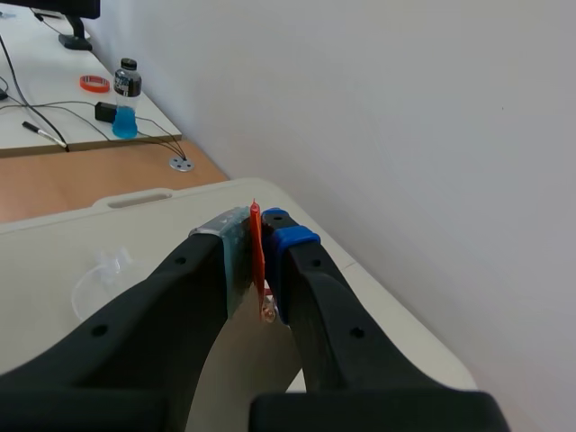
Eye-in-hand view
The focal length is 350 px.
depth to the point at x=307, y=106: 0.796 m
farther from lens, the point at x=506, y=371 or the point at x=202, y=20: the point at x=202, y=20
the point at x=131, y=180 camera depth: 0.918 m
